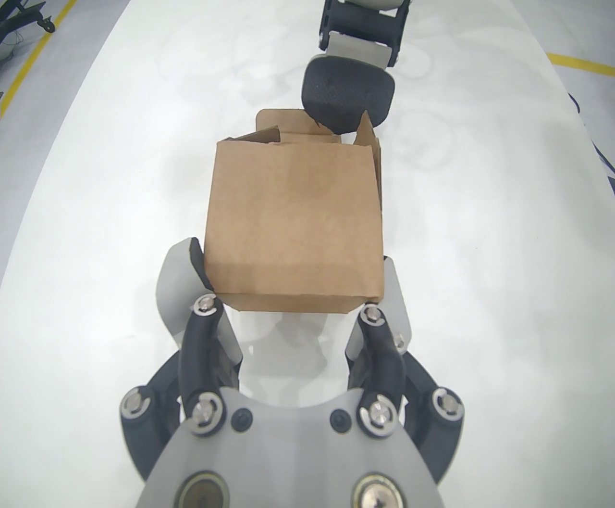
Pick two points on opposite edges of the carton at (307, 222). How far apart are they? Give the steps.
Real span: about 8.0 cm
Opposite edges: (207, 219), (382, 225)
Span in pixels = sqrt((382 - 207)^2 + (225 - 219)^2) = 175 px
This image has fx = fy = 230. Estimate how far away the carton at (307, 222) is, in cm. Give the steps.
Depth = focal length * real span / span in pixels = 230 * 8.0 / 175 = 10.5 cm
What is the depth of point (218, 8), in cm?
28.0
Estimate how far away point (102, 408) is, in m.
0.153
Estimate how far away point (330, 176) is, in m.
0.111
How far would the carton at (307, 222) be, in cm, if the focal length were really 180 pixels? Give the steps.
Depth = focal length * real span / span in pixels = 180 * 8.0 / 175 = 8.2 cm
